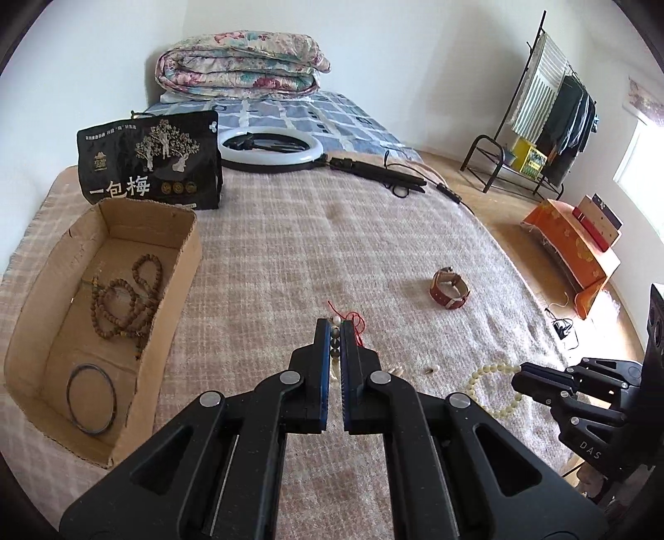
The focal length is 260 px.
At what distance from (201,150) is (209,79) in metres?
0.819

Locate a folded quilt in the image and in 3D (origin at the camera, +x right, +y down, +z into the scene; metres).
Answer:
(241,66), at (-0.373, -0.793, 0.765)

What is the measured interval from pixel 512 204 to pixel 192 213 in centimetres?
222.4

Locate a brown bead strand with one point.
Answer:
[124,303]

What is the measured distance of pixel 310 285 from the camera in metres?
0.292

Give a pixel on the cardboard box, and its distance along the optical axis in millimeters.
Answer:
[174, 290], 191 millimeters

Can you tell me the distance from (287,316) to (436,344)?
0.172 m

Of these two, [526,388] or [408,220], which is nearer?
[526,388]

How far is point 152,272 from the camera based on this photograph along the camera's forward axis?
0.237 m

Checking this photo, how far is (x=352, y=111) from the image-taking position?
1.040 m

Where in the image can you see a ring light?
(269, 149)

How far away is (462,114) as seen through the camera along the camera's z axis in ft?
5.399

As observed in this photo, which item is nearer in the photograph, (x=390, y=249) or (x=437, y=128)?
(x=390, y=249)

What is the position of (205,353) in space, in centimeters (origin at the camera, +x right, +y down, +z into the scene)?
(-11.9, 8.5, 20.6)

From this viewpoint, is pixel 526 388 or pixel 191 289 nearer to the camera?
pixel 526 388

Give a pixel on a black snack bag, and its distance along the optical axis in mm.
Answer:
(149, 165), 266 mm

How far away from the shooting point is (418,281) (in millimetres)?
338

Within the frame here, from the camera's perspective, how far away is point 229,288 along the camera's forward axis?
261 mm

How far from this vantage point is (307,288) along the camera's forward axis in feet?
0.946

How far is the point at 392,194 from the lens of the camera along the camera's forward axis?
0.502m

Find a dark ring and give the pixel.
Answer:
[91,392]

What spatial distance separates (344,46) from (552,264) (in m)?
1.897

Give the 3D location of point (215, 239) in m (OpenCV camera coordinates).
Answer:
(-0.151, -0.028, 0.304)
